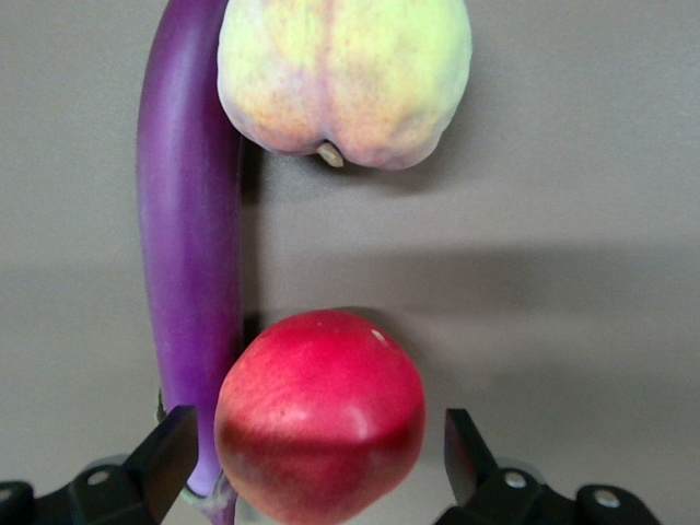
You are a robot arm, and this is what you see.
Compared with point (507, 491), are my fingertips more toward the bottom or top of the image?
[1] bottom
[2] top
2
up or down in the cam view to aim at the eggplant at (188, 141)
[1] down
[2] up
2
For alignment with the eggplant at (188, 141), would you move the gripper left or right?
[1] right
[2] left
2
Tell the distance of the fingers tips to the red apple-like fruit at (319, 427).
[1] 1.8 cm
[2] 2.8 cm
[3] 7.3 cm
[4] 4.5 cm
2
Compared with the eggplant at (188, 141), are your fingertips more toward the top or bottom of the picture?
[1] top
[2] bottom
2
